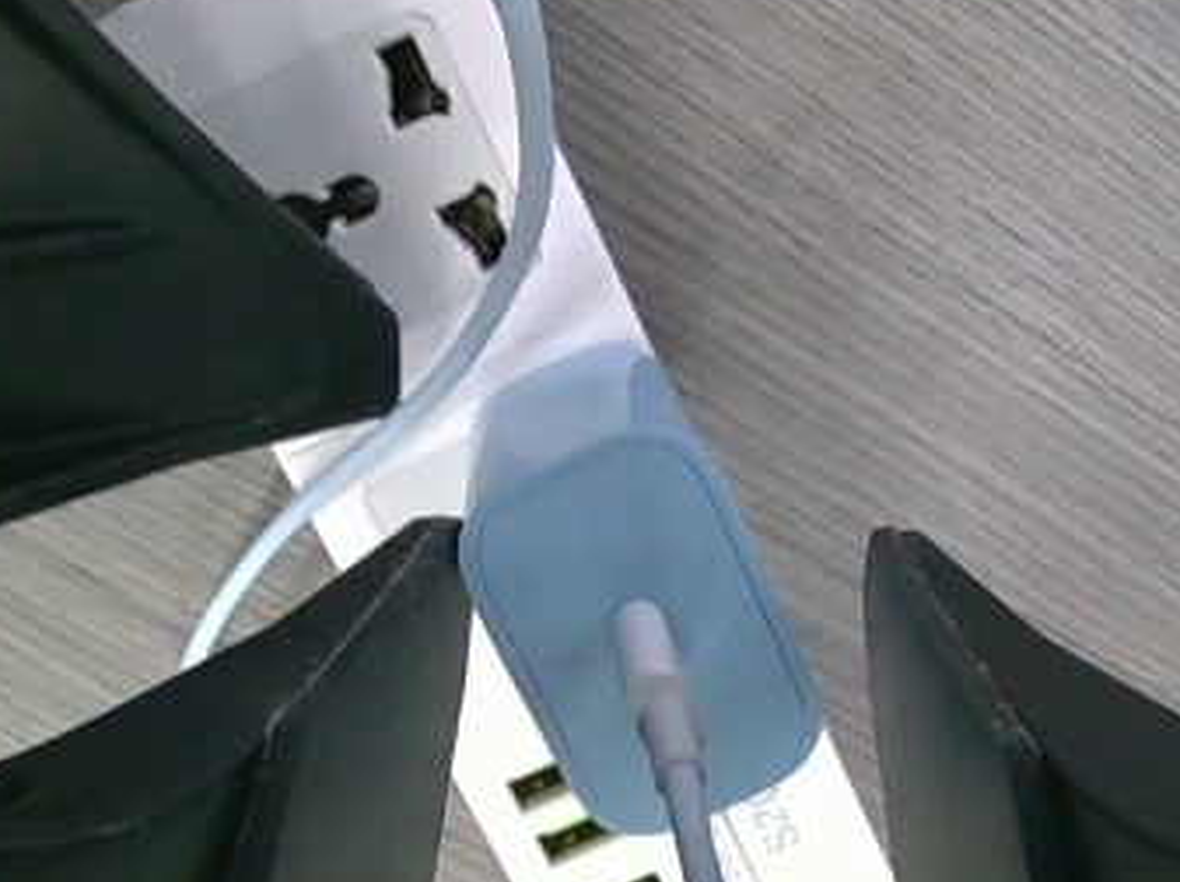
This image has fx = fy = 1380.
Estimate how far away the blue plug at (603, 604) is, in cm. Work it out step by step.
Real size ≈ 2.7 cm
Opposite edges: (502, 655), (746, 533)
Size in the image = √((746 - 502)² + (655 - 533)²) = 273 px
Depth = focal length · real size / size in the image = 1380 · 2.7 / 273 = 13.6 cm
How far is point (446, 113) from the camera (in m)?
0.163
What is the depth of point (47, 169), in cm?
12.5
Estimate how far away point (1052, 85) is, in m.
0.201
